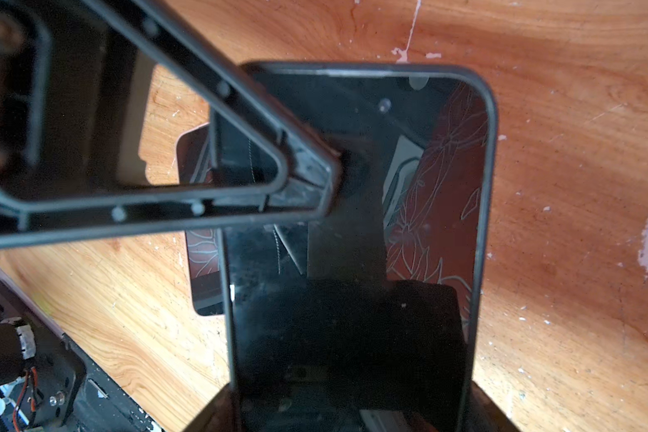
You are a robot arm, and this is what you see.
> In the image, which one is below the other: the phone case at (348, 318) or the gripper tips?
the gripper tips
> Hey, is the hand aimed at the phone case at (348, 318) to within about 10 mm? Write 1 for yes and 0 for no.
0
